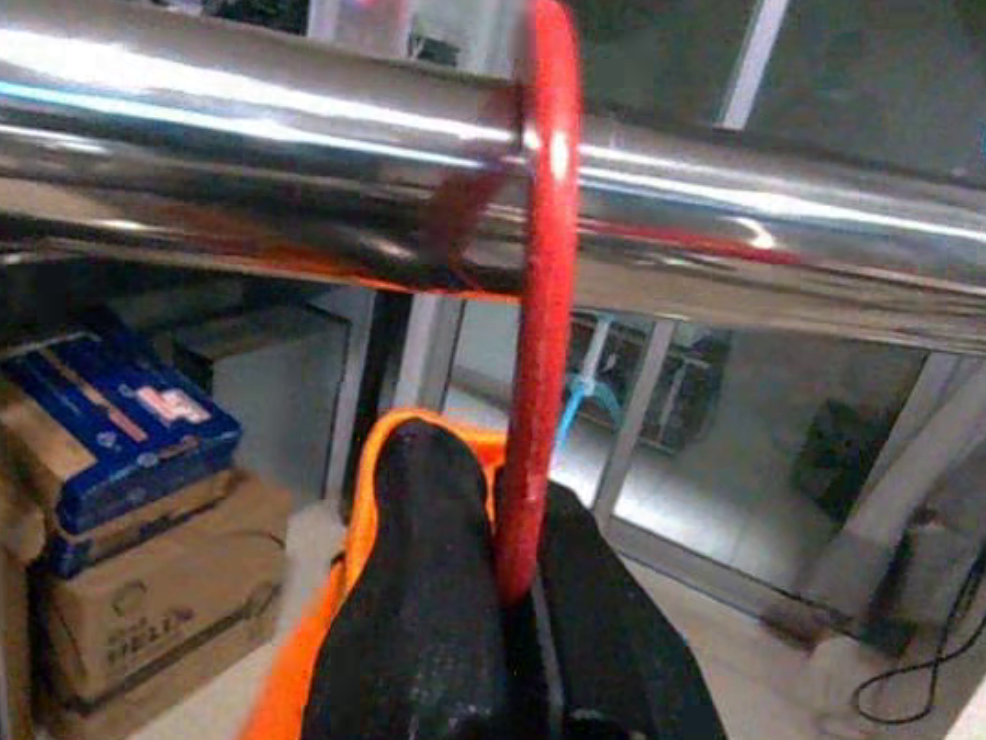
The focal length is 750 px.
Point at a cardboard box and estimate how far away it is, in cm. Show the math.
Position in the image: (195, 584)
Edges: (40, 656), (286, 531)
Apparent span = √((286 - 40)² + (656 - 531)²) = 276 px
Actual span ≈ 34.2 cm
Depth = focal length × actual span / apparent span = 750 × 34.2 / 276 = 92.9 cm
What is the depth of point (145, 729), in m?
1.001
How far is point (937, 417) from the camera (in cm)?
116.3
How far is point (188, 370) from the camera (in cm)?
117.2
